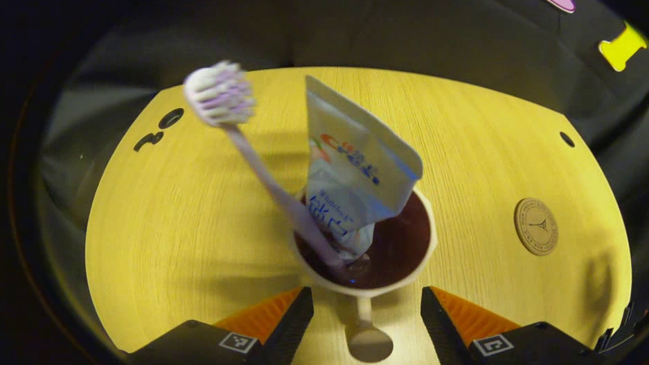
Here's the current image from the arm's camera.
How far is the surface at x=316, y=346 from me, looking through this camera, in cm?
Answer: 12.8 cm
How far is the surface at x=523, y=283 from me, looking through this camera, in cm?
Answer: 13.4 cm
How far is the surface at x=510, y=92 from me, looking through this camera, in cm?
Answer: 30.9 cm
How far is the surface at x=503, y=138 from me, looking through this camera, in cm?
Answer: 23.7 cm
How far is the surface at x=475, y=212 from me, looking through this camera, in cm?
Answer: 18.9 cm
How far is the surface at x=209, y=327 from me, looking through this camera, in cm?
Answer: 7.0 cm
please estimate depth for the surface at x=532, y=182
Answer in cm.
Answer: 19.6 cm
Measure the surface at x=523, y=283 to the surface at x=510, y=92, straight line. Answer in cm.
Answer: 43.1 cm
